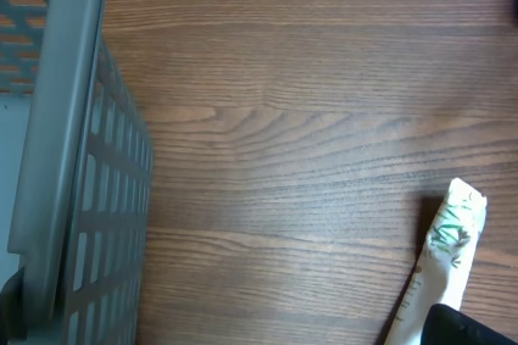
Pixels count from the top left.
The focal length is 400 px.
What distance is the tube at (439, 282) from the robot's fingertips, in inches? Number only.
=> 12.4
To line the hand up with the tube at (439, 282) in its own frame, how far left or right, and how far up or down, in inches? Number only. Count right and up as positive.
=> [7.8, -5.9]
